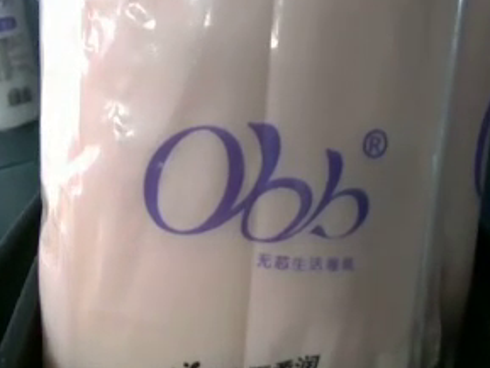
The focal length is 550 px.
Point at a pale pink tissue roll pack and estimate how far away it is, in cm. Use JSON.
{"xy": [273, 33], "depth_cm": 6.7}
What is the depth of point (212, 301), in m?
0.075
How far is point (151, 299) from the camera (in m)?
0.075
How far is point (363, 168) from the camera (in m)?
0.073
